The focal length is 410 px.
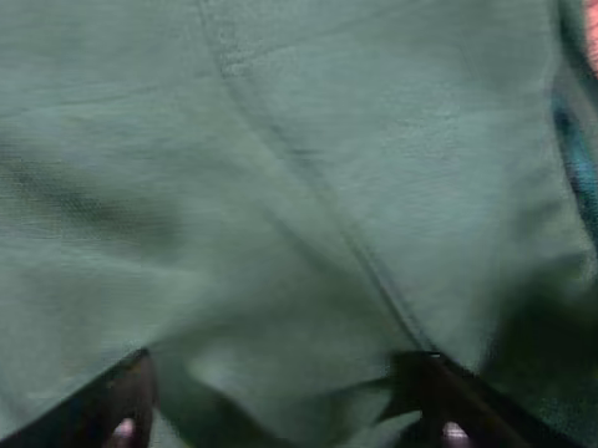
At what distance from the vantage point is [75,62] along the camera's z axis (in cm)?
8.9

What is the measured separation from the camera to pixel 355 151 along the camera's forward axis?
0.304 feet

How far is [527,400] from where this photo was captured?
0.103 metres

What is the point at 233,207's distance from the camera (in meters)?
0.094

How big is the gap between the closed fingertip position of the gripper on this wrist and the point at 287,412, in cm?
1.6

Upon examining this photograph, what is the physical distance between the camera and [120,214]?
0.094m

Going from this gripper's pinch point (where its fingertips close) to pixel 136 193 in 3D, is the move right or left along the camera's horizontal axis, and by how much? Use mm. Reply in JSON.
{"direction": "left", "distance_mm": 37}

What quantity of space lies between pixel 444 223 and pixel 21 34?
104 millimetres

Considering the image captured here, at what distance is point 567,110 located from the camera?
0.301 ft

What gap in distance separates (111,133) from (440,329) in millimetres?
91

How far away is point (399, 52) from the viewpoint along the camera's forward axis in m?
0.089

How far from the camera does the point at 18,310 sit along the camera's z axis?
0.320 feet

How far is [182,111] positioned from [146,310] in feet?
0.158

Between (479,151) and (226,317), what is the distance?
0.234 ft

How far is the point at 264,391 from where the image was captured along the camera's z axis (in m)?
0.102

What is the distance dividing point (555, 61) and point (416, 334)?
0.231 ft

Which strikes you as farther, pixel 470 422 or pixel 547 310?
pixel 547 310

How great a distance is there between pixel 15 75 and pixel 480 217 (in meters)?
0.111

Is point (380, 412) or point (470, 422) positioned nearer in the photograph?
point (470, 422)

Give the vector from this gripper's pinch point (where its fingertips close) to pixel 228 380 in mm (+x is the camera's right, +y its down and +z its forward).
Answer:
(-17, 5, 6)

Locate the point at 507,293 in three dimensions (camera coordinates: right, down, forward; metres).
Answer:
(0.051, 0.017, 0.098)

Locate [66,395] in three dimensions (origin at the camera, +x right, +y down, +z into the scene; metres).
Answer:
(-0.059, 0.043, 0.101)

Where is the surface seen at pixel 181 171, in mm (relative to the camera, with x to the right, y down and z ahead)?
(-27, -12, 93)
